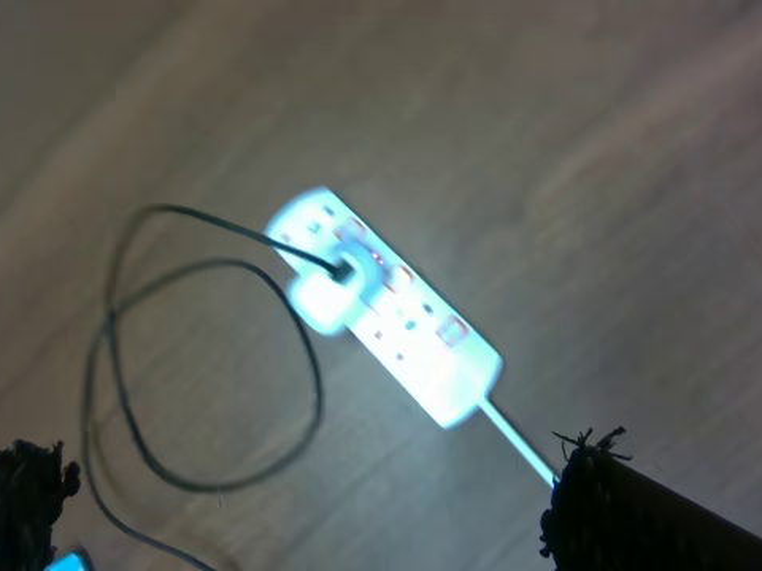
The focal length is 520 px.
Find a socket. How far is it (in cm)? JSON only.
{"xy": [402, 318], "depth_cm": 38.0}
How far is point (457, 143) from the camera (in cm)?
41.1
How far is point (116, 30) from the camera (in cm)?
49.1
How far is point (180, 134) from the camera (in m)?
0.494
